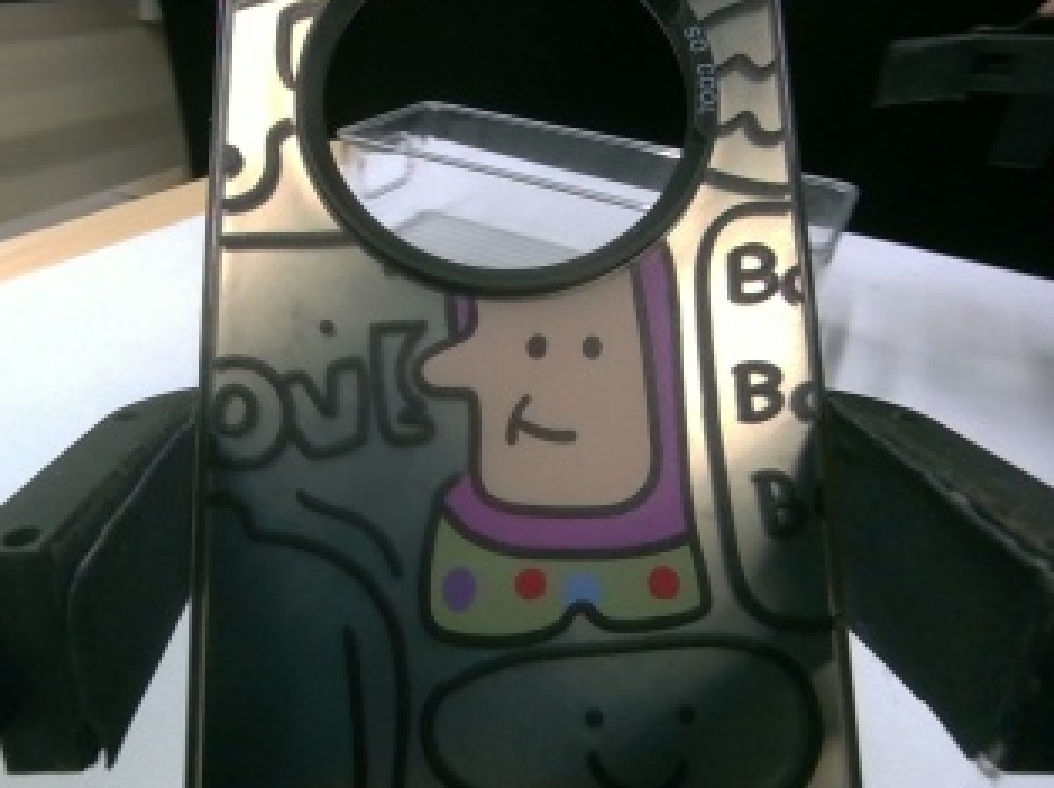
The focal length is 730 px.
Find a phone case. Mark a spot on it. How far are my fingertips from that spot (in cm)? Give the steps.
Where the fingertips would meet: at (497, 433), depth ≈ 11.4 cm
Phone case: at (510, 601), depth ≈ 8.0 cm
Forward = object depth − fingertip depth = 8.0 − 11.4 = -3.4 cm
Right of the fingertips ≈ -0.1 cm
Down from the fingertips ≈ 1.6 cm
Distance = √(forward² + right² + down²) = √((-3.4)² + (-0.1)² + 1.6²) = 3.8 cm
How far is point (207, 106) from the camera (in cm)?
132.2
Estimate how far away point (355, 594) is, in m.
0.080
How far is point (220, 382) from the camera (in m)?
0.085
